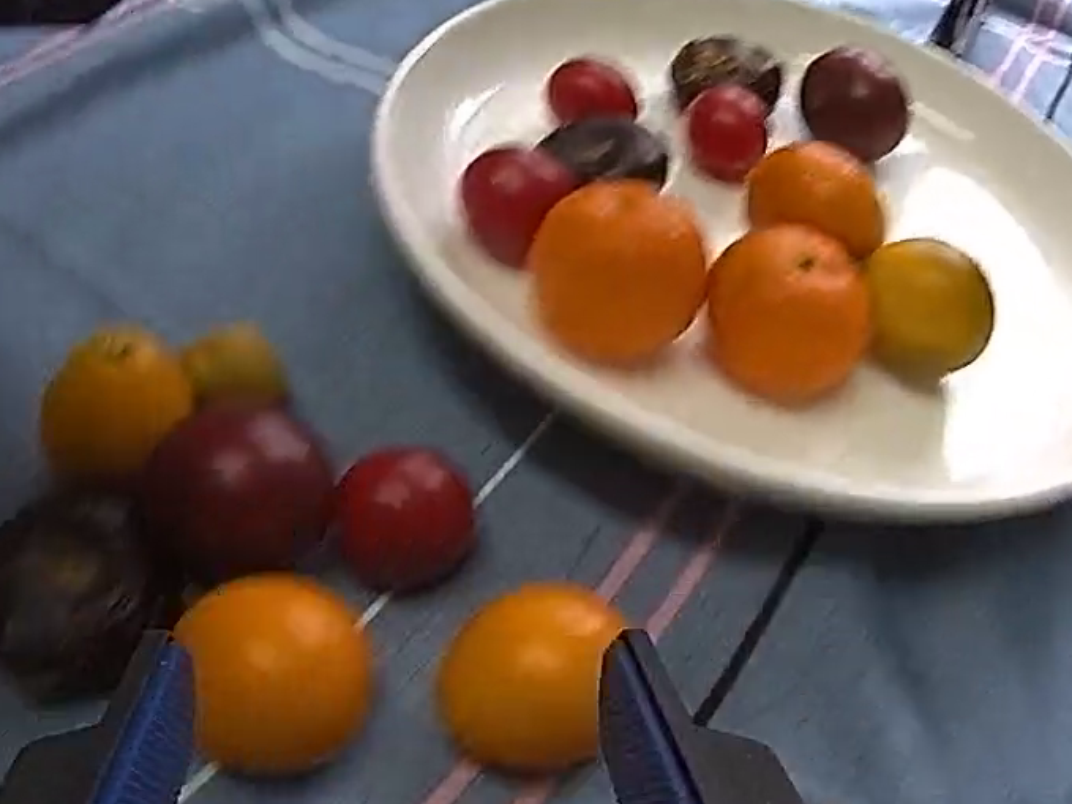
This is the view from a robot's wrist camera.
Which lateral direction should the dark red plum be displaced in so that it is horizontally centred in the frame, the camera remaining stationary?
Left.
To get the tomato at [406, 514] over to the dark red plum, would it have to go right or left in the image?
Right.
Camera-relative depth: does the tomato at [406, 514] move closer or farther to get to the dark red plum?
Farther.
Would you say the tomato at [406, 514] is narrower than 6 cm?
Yes.
To head to the tomato at [406, 514], should the dark red plum move down or up in the image?
Down.
